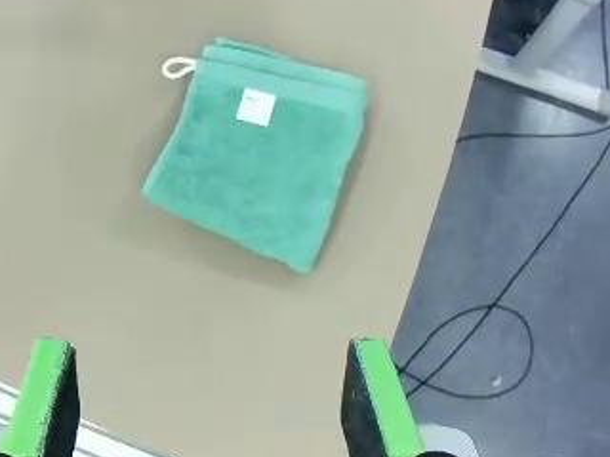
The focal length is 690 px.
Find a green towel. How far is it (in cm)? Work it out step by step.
Location: (254, 162)
Edges: (224, 234), (299, 61)
Apparent span = sqrt((299 - 224)**2 + (234 - 61)**2) = 189 px
Actual span ~ 18.0 cm
Depth = focal length * actual span / apparent span = 690 * 18.0 / 189 = 65.7 cm
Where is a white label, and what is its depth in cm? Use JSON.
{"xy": [258, 101], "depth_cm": 64.7}
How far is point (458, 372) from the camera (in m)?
1.44
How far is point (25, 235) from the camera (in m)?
0.67
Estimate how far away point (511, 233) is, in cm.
148.3
